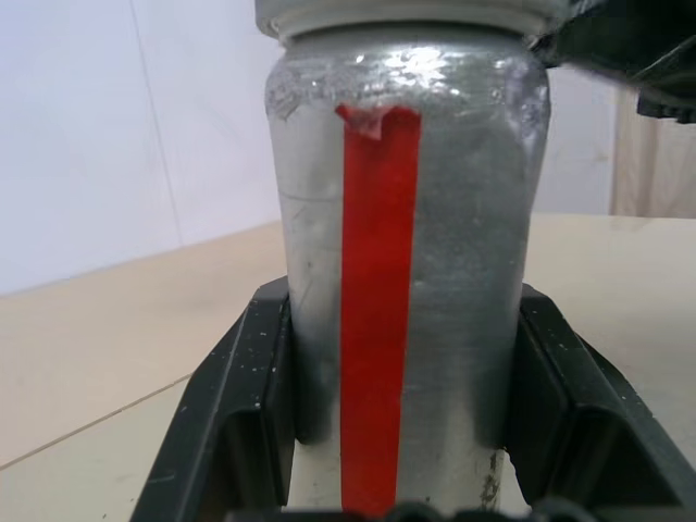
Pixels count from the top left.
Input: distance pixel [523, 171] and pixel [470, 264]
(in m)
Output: 0.015 m
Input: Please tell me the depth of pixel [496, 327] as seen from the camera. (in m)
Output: 0.065 m
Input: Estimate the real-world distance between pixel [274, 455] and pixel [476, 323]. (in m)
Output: 0.035 m
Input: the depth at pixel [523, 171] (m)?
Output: 0.060 m
